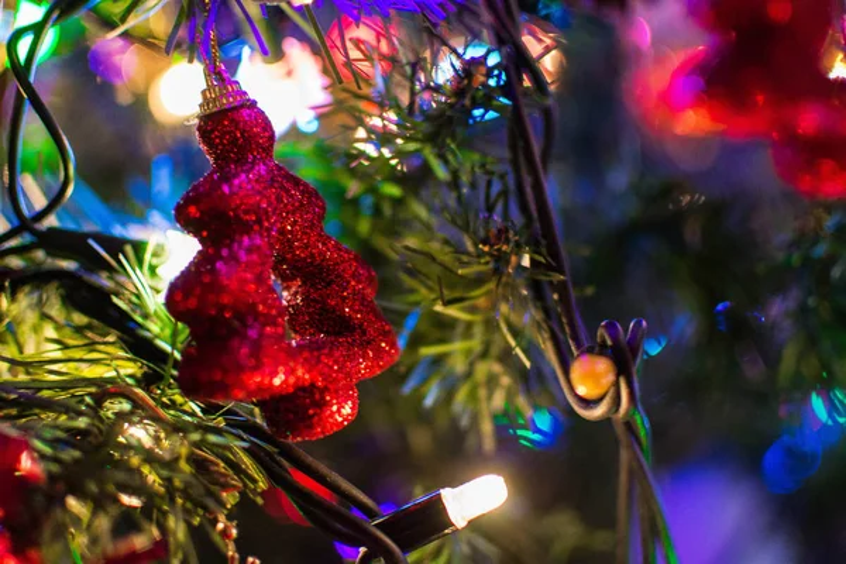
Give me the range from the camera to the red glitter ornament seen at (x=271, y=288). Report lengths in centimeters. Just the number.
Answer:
13.9
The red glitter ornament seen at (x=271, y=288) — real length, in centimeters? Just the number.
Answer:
4.5
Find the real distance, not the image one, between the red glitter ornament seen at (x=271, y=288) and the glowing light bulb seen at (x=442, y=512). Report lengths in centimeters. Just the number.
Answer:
4.1
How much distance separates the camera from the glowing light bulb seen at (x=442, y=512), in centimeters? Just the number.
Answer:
15.1
